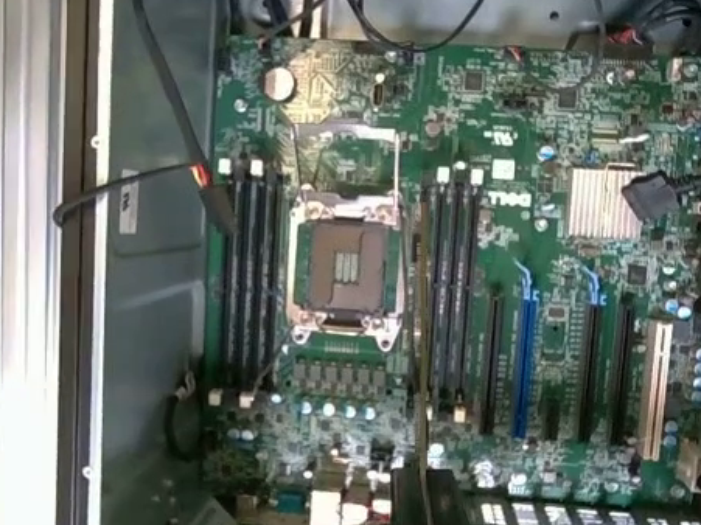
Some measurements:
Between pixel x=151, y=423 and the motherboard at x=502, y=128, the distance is 27.1 centimetres.
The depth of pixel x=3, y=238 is 44.6 centimetres.
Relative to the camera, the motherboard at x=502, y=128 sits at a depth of 37.9 centimetres.
